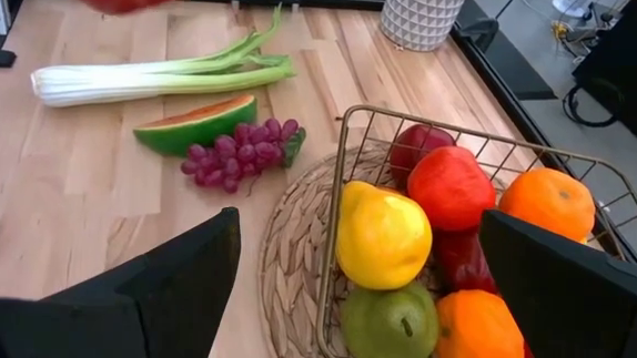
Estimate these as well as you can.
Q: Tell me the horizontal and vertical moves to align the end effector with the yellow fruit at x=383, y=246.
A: 2 cm to the right, 9 cm down
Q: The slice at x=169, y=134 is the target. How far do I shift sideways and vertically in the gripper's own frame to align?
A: 19 cm to the left, 6 cm down
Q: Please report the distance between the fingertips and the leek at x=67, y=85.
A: around 43 cm
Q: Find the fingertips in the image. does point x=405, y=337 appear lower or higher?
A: lower
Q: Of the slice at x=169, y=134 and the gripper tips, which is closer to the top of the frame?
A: the slice at x=169, y=134
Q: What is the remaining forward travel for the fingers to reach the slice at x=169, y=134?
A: around 28 cm
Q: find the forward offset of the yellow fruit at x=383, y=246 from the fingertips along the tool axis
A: around 12 cm
